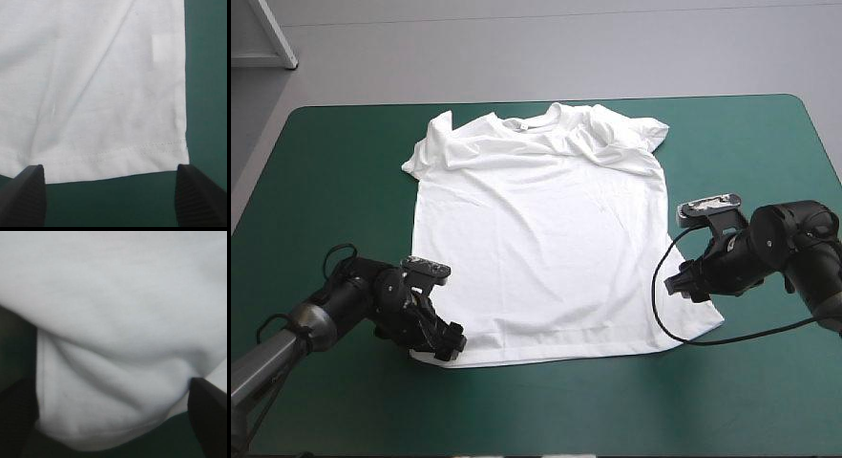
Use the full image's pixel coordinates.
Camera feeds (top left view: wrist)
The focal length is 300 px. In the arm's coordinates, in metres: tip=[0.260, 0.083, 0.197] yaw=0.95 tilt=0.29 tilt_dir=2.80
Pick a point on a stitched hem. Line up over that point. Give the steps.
Stitched hem: at (111, 152)
Going straight down, the gripper lands at: (118, 136)
Offset right in the image ≈ -0.004 m
Offset up in the image ≈ -0.013 m
Image right, in the arm's axes = (cos(yaw), sin(yaw)) = (cos(0.95), sin(0.95)) = (0.582, 0.813)
Image up, in the arm's axes = (-sin(yaw), cos(yaw)) = (-0.813, 0.582)
Move = offset right × image right + offset up × image up = -0.004 × (0.582, 0.813) + (-0.013) × (-0.813, 0.582) = (0.008, -0.011) m
Target = tip + move = (0.260, 0.083) + (0.008, -0.011) = (0.268, 0.072) m
Length of the move = √(0.008² + (-0.011)²) = 0.014 m
Lined up before the move (within 0.02 m)? 0.014 < 0.02, so yes
